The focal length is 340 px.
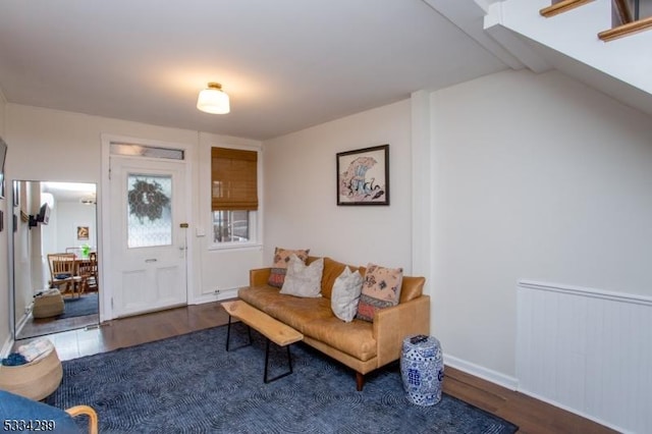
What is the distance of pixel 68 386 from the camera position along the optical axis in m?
2.63

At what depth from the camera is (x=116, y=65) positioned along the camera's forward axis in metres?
2.58

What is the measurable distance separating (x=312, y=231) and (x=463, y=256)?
2097 mm

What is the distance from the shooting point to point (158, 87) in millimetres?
3027

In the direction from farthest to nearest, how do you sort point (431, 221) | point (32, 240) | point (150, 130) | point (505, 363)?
point (150, 130), point (32, 240), point (431, 221), point (505, 363)

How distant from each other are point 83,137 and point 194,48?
2556mm

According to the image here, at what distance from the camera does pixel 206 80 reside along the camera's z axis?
9.49 feet

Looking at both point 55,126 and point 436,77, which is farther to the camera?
point 55,126

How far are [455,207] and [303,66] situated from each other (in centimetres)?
173

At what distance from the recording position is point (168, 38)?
7.12ft

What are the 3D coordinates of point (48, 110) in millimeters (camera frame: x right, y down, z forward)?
(-3056, -1172, 3754)

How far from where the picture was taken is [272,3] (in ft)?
5.93

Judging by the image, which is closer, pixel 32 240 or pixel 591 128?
pixel 591 128

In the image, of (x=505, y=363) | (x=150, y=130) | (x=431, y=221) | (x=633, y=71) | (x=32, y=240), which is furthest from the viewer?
(x=150, y=130)

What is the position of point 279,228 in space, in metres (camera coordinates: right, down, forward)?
(-0.70, 0.18, 5.14)

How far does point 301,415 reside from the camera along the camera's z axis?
229cm

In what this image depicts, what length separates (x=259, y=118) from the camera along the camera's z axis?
4.11 metres

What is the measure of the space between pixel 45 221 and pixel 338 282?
3351mm

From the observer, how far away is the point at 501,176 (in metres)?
2.68

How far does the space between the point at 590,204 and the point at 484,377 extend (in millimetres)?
1548

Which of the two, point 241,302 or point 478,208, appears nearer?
point 478,208

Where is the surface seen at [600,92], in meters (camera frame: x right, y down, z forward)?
(1.76, -0.80, 2.19)

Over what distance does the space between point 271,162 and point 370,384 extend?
360cm
